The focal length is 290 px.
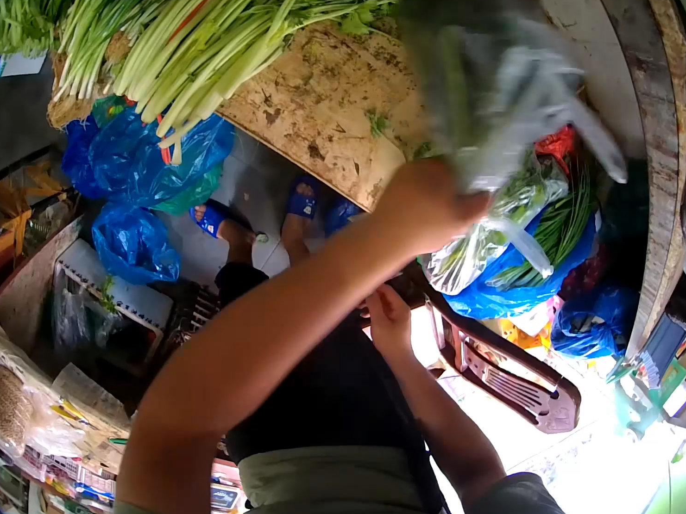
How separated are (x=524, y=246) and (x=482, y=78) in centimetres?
31.9

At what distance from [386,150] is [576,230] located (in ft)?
1.883

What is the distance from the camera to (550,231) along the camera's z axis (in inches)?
23.63

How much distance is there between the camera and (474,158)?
0.238 metres

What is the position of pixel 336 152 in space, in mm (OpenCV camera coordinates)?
(-12, -192, 500)

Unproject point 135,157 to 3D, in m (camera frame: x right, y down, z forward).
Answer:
(-0.495, -0.232, 0.515)

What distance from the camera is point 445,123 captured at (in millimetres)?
253

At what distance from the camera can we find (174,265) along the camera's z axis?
36.58 inches

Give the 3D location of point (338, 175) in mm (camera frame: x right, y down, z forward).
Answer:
(-8, -154, 525)

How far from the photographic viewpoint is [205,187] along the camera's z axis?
0.763 metres

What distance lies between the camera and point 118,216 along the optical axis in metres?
0.681

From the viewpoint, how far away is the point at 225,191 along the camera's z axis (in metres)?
0.964

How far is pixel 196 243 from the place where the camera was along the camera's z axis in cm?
102.6

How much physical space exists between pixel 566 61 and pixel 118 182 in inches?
41.33

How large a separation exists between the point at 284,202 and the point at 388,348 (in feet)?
2.506

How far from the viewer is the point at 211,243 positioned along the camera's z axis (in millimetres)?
1014

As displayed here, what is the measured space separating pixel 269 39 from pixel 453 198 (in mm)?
349
